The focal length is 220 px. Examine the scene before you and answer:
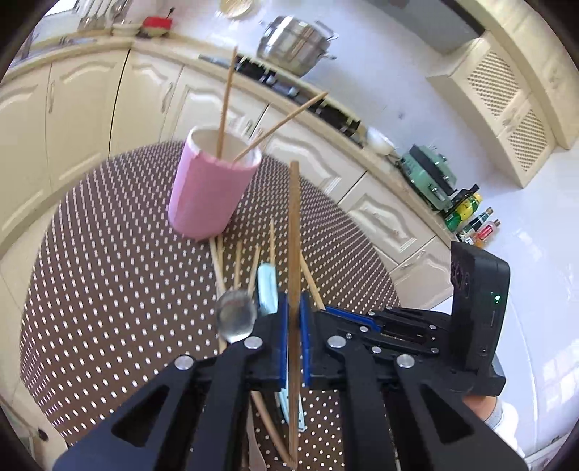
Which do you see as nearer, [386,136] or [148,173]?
[148,173]

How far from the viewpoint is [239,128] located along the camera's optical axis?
28.40 inches

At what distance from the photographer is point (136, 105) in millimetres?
701

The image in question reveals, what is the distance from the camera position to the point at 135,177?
0.243 meters

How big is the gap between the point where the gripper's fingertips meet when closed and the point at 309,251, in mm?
219

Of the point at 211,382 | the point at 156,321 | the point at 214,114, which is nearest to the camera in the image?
the point at 211,382

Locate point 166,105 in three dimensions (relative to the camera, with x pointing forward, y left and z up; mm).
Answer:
(696, 526, 572)

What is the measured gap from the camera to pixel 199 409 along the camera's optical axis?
54 mm

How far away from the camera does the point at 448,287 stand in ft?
3.065

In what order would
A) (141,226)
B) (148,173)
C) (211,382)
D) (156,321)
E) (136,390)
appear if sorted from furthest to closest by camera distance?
(148,173) → (141,226) → (156,321) → (136,390) → (211,382)

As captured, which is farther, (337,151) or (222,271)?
(337,151)

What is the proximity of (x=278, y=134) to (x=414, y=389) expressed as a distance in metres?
0.788

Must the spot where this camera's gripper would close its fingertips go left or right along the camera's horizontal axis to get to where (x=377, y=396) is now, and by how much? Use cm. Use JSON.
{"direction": "right", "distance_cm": 2.4}

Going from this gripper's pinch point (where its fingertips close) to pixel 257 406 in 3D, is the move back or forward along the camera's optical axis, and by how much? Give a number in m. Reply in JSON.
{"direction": "forward", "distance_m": 0.031}

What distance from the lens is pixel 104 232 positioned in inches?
6.98

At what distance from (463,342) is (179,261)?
269 mm

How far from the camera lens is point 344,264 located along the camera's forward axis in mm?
375

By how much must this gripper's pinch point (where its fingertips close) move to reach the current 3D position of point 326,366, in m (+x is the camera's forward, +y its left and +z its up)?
(-0.064, -0.012, -0.008)

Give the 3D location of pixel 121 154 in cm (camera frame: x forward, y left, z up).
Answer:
(24.9, 26.4, 13.5)

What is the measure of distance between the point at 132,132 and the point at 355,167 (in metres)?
1.059

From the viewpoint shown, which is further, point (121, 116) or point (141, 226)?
point (121, 116)

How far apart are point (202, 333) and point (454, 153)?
1505mm

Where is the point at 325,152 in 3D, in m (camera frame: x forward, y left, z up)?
(0.717, -0.117, 0.308)

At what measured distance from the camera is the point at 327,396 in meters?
0.201

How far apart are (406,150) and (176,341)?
1381 mm

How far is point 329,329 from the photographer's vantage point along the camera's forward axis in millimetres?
89
